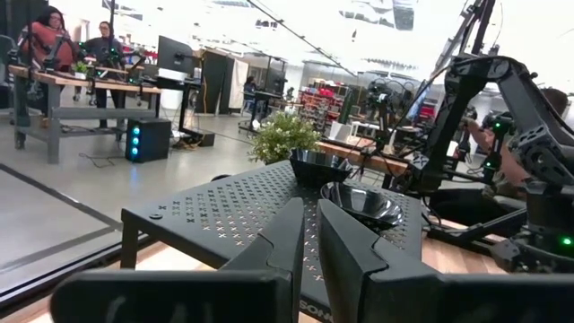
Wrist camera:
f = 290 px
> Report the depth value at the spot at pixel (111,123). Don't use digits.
three hundred seventy-one centimetres
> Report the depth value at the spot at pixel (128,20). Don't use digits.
four hundred twenty-eight centimetres
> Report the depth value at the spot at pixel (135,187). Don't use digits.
two hundred seventy-three centimetres
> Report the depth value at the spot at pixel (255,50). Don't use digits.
five hundred thirty-one centimetres
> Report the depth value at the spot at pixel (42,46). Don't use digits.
two hundred eighty-seven centimetres
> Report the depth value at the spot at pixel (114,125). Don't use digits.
three hundred seventy-one centimetres
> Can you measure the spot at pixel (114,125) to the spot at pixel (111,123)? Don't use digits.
four centimetres
